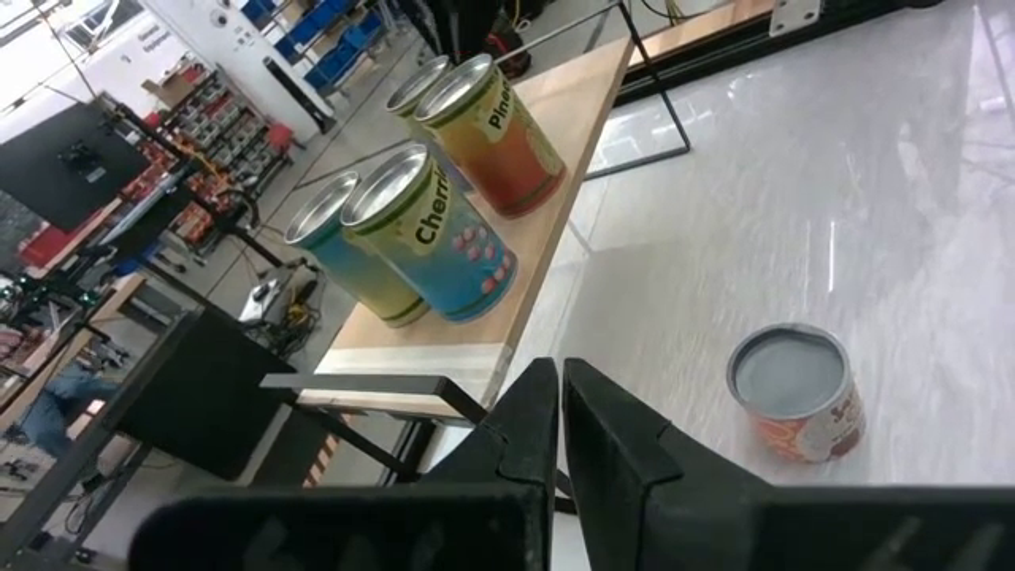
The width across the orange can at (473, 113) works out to 6.0 cm.
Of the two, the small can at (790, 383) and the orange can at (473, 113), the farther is the orange can.
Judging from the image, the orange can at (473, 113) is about 11.1 cm long.
